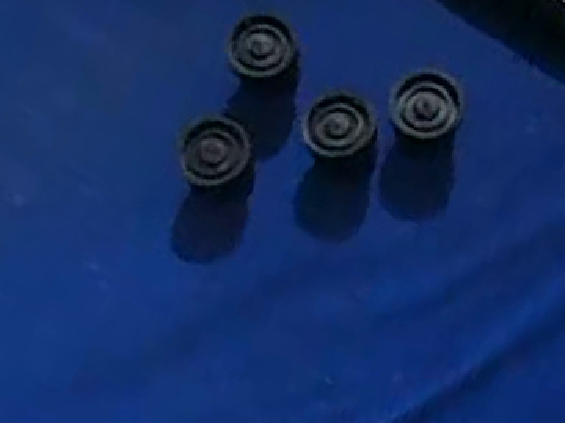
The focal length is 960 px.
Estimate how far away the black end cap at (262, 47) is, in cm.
47.2
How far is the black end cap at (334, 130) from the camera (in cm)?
46.0
